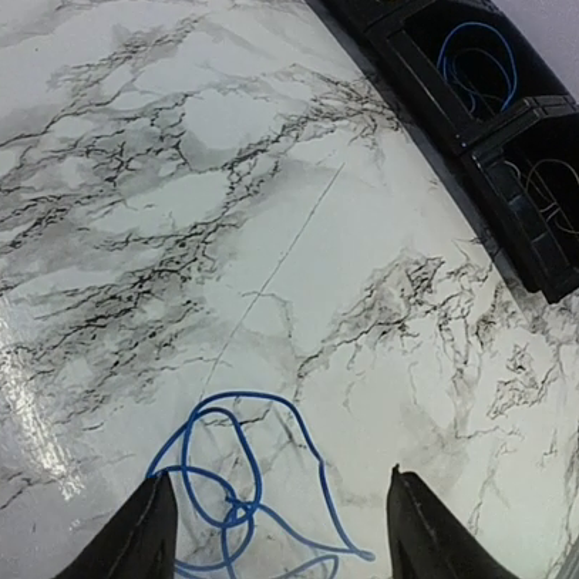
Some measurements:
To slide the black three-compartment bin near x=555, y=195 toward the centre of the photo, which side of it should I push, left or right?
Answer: right
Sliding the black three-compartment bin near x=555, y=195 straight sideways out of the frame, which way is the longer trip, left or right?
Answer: left
